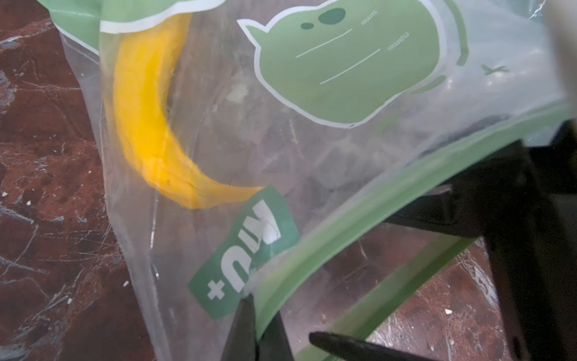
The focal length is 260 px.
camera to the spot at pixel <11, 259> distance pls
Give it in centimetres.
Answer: approximately 13.4 centimetres
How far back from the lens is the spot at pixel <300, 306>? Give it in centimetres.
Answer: approximately 17.1 centimetres
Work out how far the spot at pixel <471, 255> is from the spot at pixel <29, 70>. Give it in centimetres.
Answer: approximately 34.4 centimetres
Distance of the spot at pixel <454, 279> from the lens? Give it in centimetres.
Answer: approximately 20.3 centimetres
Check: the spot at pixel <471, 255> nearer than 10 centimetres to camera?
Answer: nope
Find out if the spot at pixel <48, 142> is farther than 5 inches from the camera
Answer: yep
